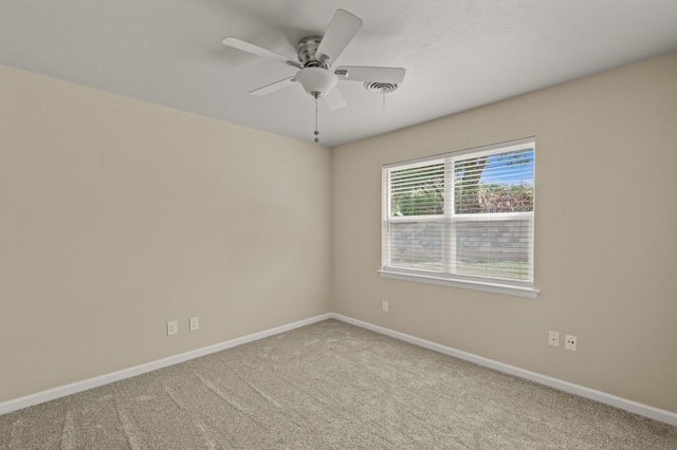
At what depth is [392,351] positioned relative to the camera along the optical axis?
3369mm

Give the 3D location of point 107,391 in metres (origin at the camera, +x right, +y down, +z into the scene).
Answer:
(-1.78, 1.28, 2.55)

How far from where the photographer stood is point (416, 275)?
3598 millimetres

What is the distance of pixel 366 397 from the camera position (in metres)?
2.48

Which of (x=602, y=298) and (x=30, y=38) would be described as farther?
(x=602, y=298)

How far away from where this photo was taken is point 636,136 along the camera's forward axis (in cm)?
226

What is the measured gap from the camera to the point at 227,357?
10.5 ft

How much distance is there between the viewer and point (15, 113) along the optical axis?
2318mm

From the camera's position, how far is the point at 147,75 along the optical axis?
2.41 metres

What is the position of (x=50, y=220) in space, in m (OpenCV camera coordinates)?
(-2.13, -0.04, 2.45)

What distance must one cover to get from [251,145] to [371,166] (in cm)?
143

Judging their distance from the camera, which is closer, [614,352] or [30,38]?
[30,38]

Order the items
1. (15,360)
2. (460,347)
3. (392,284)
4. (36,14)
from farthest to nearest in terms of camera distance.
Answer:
(392,284) → (460,347) → (15,360) → (36,14)

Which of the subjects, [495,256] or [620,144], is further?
[495,256]

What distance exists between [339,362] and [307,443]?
3.74ft

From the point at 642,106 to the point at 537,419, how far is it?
2.21 m

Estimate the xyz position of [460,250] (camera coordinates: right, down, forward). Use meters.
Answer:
(1.21, 0.26, 3.28)

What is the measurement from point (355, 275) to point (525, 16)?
314 centimetres

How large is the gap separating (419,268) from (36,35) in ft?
11.5

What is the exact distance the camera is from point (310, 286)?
4.29 meters

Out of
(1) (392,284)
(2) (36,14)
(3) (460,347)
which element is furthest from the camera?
(1) (392,284)

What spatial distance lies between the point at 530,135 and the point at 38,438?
13.2ft

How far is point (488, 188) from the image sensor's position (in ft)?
10.1
